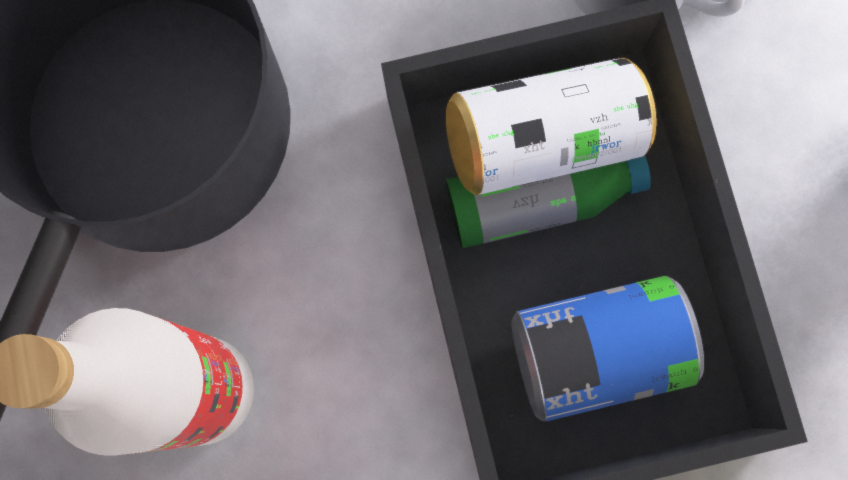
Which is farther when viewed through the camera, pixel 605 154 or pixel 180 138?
pixel 180 138

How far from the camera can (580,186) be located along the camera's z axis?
0.675 m

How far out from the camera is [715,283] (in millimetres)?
697

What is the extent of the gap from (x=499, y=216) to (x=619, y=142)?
9.5 centimetres

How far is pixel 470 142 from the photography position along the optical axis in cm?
61.4

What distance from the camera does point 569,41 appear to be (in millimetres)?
683

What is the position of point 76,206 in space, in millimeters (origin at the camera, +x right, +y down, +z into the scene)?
(-251, -24, 728)

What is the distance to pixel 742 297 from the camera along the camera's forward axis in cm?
64.7

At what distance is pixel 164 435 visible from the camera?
526 millimetres

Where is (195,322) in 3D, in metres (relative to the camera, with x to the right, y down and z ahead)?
(-0.162, 0.058, 0.716)

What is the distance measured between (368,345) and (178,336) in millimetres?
195

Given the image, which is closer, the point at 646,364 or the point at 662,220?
the point at 646,364

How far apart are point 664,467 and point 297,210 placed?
308 millimetres

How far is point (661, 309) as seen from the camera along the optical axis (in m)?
0.637

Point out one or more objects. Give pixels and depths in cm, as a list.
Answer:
- can (550, 125): 61.9 cm

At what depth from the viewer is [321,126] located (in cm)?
73.9

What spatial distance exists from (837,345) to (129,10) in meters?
0.566

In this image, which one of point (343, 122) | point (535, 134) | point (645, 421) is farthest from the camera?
point (343, 122)
